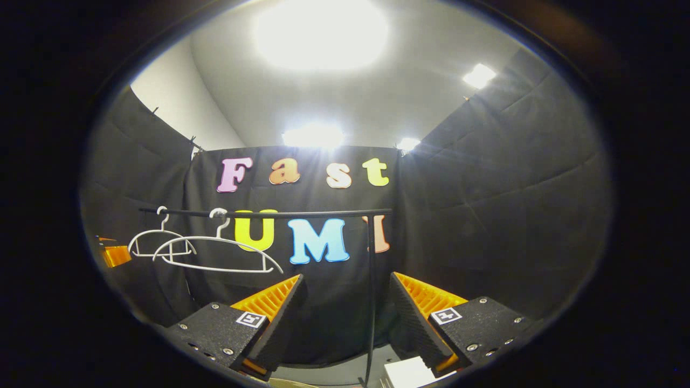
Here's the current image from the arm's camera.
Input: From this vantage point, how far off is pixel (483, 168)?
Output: Roughly 0.56 m
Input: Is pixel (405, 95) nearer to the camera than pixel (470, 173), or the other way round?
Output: Pixel (470, 173)
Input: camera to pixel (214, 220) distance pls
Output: Roughly 0.92 m
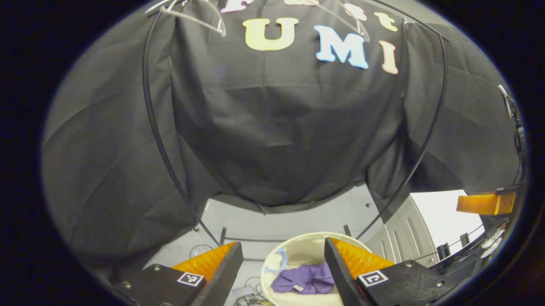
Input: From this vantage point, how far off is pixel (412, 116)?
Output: Roughly 0.83 m
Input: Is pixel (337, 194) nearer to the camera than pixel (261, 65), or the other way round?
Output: Pixel (261, 65)
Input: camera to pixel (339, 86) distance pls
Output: Roughly 0.83 m
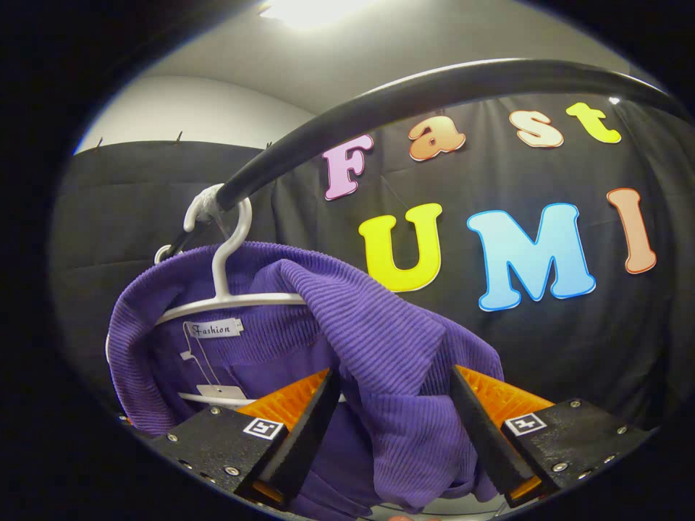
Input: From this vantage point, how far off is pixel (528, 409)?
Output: Roughly 0.06 m
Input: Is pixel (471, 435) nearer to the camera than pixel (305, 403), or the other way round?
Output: Pixel (471, 435)
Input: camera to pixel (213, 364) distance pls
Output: Roughly 0.15 m
